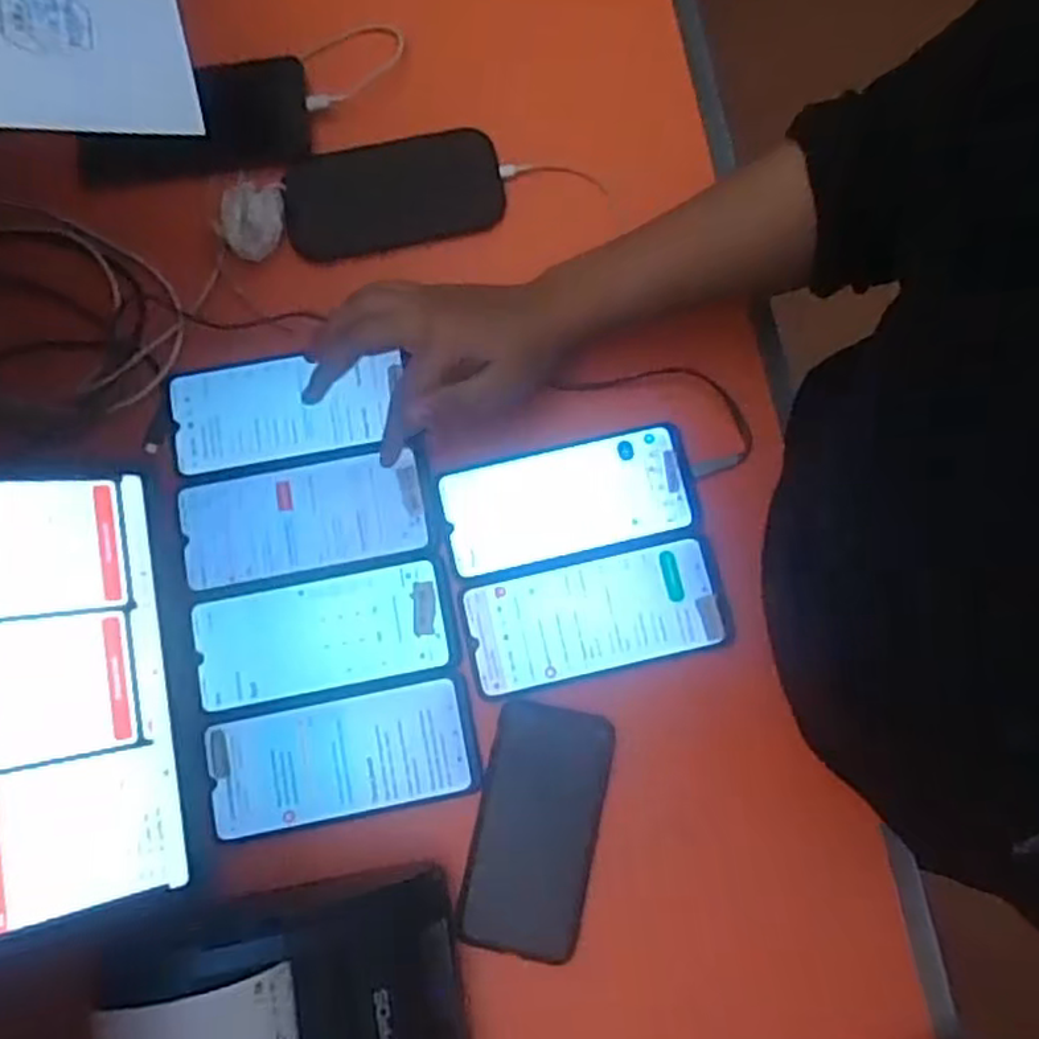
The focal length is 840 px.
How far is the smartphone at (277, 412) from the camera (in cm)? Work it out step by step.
Edge pixels: (168, 404), (401, 363)
Actual size parallel to the image plane ≈ 15.9 cm
Size in pixels = sqrt((401 - 168)^2 + (404 - 363)^2) = 237 px
Distance = focal length * actual size / size in pixels = 840 * 15.9 / 237 = 56.4 cm
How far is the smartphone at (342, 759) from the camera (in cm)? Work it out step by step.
Edge pixels: (210, 789), (473, 733)
Actual size parallel to the image plane ≈ 16.5 cm
Size in pixels = sqrt((473 - 210)^2 + (789 - 733)^2) = 269 px
Distance = focal length * actual size / size in pixels = 840 * 16.5 / 269 = 51.5 cm
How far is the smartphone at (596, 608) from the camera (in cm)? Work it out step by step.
Edge pixels: (469, 647), (720, 587)
Actual size parallel to the image plane ≈ 16.4 cm
Size in pixels = sqrt((720 - 469)^2 + (647 - 587)^2) = 258 px
Distance = focal length * actual size / size in pixels = 840 * 16.4 / 258 = 53.4 cm
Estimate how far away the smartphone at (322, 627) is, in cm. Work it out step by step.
Edge pixels: (199, 659), (444, 612)
Actual size parallel to the image plane ≈ 15.8 cm
Size in pixels = sqrt((444 - 199)^2 + (659 - 612)^2) = 249 px
Distance = focal length * actual size / size in pixels = 840 * 15.8 / 249 = 53.3 cm
